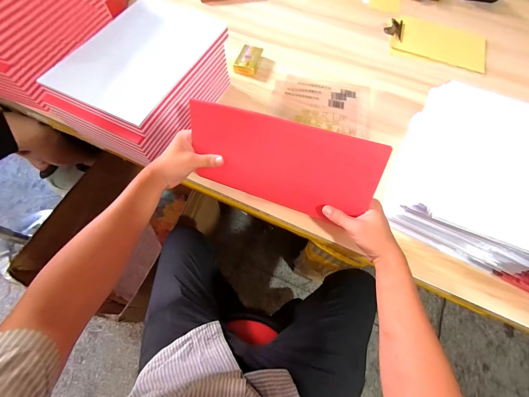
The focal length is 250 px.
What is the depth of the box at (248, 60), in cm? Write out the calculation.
Edge pixels: (251, 45), (242, 75)
Physical size ~ 8.1 cm
Size in pixels = sqrt((251 - 242)**2 + (75 - 45)**2) = 31 px
Depth = focal length * physical size / size in pixels = 250 * 8.1 / 31 = 65.3 cm
